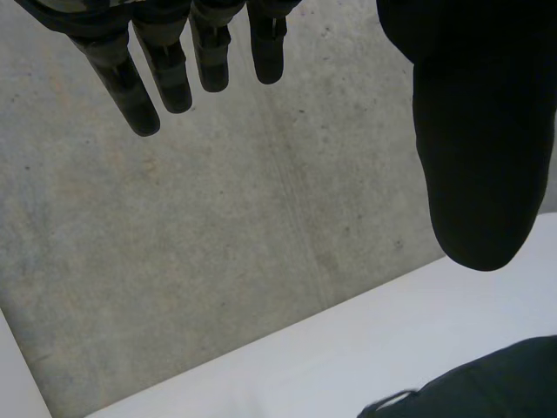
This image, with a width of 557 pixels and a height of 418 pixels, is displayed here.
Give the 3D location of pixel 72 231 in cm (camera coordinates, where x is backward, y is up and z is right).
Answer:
(-62.0, -3.5, -37.8)

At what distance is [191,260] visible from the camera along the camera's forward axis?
67.8cm

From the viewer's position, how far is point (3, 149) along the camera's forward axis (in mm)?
582

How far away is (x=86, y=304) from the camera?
63.6 cm

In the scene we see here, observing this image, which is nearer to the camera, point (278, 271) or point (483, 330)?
point (483, 330)

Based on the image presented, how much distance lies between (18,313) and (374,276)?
0.71m

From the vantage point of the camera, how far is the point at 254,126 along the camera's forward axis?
69.0 centimetres

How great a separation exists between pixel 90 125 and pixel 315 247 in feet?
1.64

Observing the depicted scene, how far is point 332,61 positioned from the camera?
721mm

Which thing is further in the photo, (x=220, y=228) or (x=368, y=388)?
(x=220, y=228)

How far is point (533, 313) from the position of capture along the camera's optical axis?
51.4 centimetres

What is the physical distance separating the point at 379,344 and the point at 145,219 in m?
0.48

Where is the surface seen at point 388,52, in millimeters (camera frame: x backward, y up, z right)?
(-754, 354, 243)

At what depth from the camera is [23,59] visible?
1.895 feet

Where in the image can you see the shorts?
(487,383)

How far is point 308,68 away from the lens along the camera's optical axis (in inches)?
27.91

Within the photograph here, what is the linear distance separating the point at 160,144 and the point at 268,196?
0.765 ft
